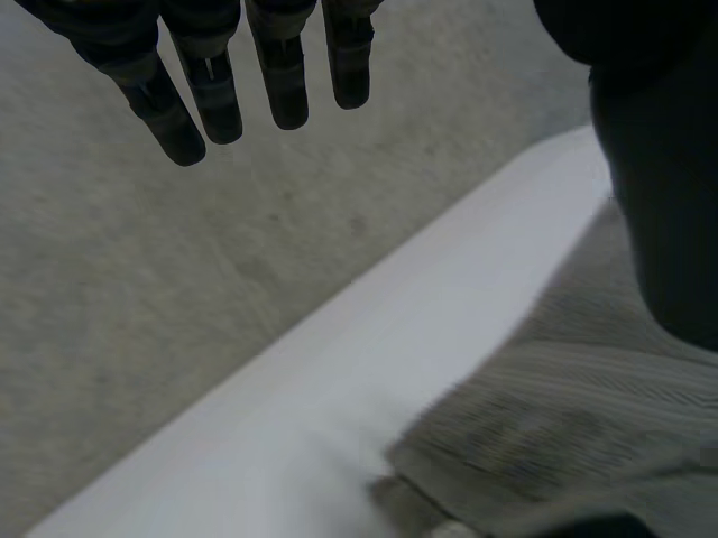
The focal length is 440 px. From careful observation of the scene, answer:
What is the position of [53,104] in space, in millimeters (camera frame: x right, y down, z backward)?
(-373, -205, -531)

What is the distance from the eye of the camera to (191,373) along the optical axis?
598 mm

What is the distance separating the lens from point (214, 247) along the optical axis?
24.22 inches

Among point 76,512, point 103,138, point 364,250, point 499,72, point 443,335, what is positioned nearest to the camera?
point 443,335

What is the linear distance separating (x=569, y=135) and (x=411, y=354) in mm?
631

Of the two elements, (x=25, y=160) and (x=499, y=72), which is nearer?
(x=25, y=160)

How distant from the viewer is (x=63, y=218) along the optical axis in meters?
0.534

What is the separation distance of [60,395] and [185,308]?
0.175 metres

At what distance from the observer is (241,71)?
63.7cm

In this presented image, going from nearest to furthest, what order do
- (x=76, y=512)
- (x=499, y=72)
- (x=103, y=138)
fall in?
(x=76, y=512)
(x=103, y=138)
(x=499, y=72)

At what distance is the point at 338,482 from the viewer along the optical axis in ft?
0.922

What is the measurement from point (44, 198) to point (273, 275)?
29.7 centimetres

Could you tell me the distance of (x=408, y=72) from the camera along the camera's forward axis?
2.529 feet

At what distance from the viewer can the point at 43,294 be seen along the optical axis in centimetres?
52.3

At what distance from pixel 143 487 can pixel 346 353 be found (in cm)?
24.5

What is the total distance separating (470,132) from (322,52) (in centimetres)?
31.4

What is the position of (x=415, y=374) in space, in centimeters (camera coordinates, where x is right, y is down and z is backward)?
(4.4, 8.1, -35.1)

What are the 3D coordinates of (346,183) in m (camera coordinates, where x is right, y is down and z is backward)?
(-0.023, -0.145, -0.711)

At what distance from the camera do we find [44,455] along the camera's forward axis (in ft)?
1.709

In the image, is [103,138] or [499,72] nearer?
[103,138]

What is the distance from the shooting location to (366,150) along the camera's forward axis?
72.9 centimetres

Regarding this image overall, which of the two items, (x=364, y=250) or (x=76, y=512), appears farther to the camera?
(x=364, y=250)

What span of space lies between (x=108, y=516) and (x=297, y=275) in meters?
0.372
